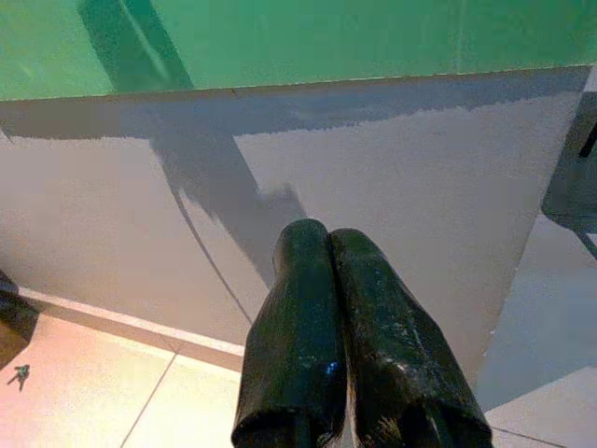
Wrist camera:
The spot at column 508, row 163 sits 26.4 cm from the camera.
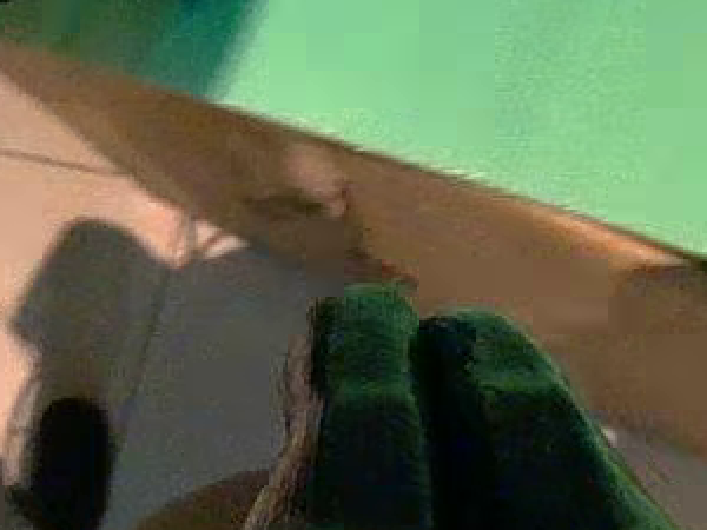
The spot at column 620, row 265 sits 26.4 cm from the camera.
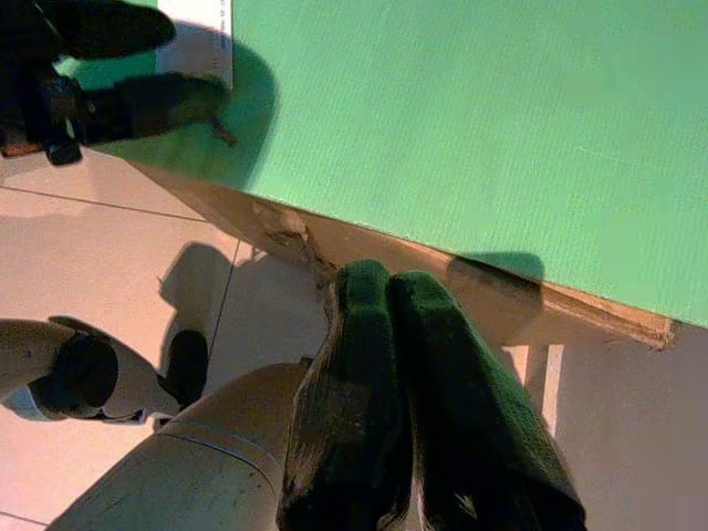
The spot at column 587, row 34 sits 24.0 cm from the camera.
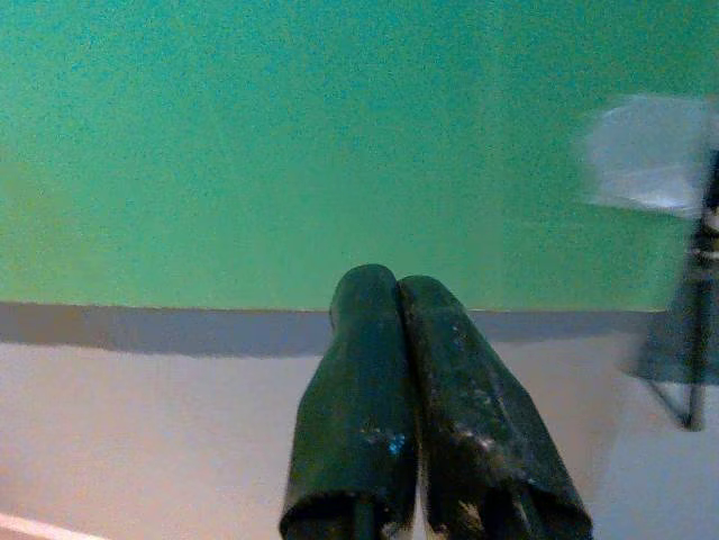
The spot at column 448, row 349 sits 6.7 cm from the camera.
